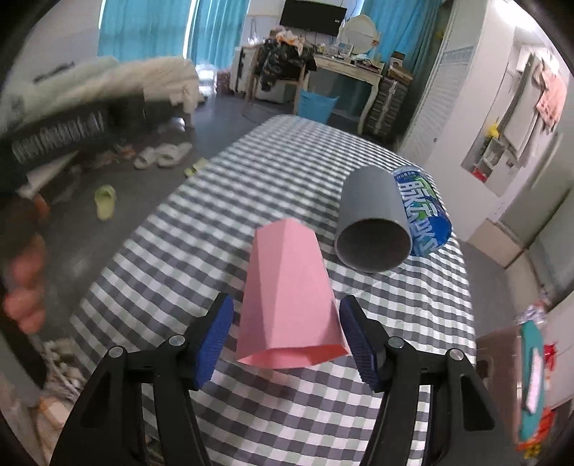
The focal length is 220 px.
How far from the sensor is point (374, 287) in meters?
0.199

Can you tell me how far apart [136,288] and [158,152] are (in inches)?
50.40

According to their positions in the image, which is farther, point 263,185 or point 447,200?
point 447,200

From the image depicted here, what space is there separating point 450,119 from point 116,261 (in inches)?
52.53

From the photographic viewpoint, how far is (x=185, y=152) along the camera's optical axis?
3.794ft

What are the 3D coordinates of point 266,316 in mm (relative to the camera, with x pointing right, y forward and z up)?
(-10, 100, -35)

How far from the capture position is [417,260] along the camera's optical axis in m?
0.231

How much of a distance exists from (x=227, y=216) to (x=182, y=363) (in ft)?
0.575

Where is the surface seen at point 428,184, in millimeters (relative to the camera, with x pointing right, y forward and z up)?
(181, 235, 73)

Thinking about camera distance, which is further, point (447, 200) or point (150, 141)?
point (150, 141)

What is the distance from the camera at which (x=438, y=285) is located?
0.700 ft

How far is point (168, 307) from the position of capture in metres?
0.149

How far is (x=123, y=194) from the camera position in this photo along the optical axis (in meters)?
0.875

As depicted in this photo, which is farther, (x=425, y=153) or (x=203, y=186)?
(x=425, y=153)

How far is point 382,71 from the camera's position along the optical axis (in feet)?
5.218

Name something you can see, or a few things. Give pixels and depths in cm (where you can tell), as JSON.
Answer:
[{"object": "blue-labelled bottle", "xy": [427, 215], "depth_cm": 19.2}, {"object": "grey cup", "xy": [372, 222]}, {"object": "pink faceted cup", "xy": [287, 298], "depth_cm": 10.8}, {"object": "checkered table", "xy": [250, 172], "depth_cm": 27.9}]

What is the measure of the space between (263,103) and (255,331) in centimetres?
252.6

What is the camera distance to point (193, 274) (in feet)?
0.565
